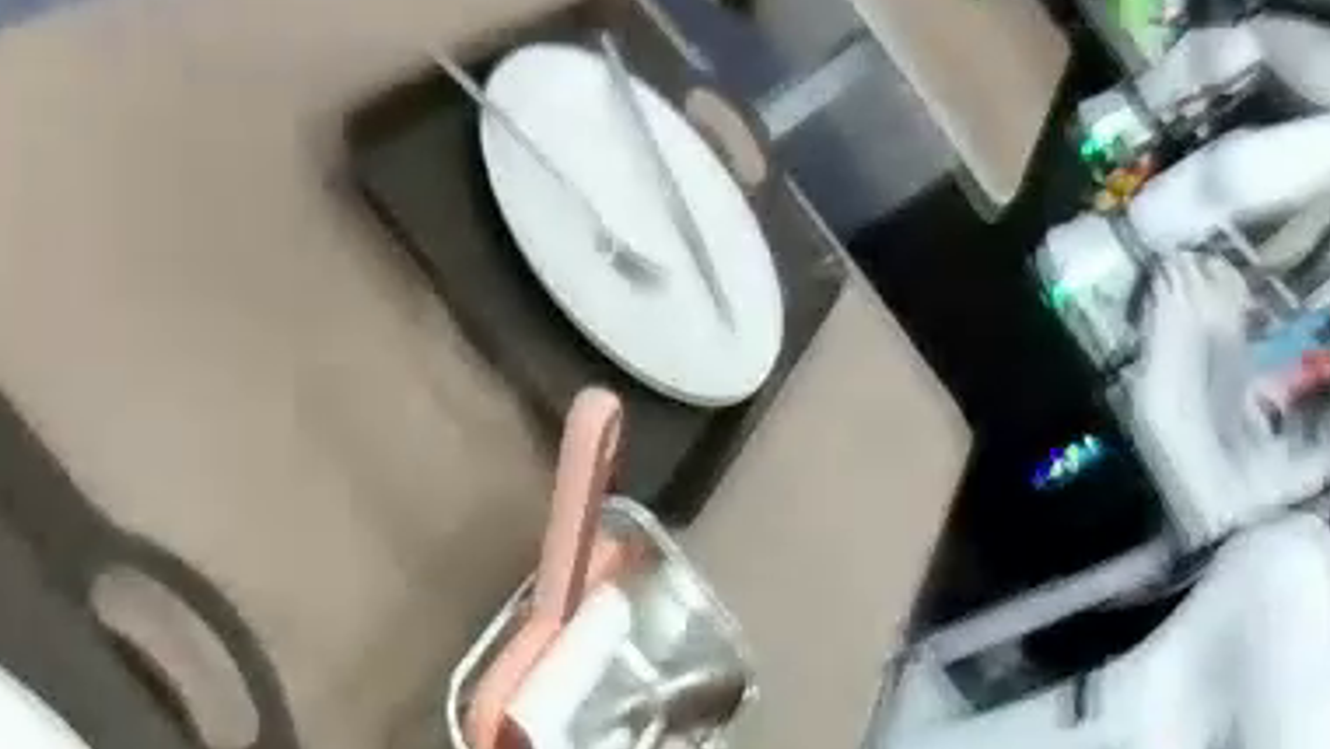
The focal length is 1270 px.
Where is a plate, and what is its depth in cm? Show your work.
Position in the image: (663, 334)
Opposite edges: (506, 56), (756, 390)
Size in pixels = sqrt((756 - 506)^2 + (390 - 56)^2) = 417 px
Actual size ≈ 26.5 cm
Depth = focal length * actual size / size in pixels = 1270 * 26.5 / 417 = 80.7 cm
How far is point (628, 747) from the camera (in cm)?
61.2
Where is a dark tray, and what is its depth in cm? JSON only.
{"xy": [414, 141], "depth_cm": 69.1}
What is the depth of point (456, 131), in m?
0.72
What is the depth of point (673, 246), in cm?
83.0
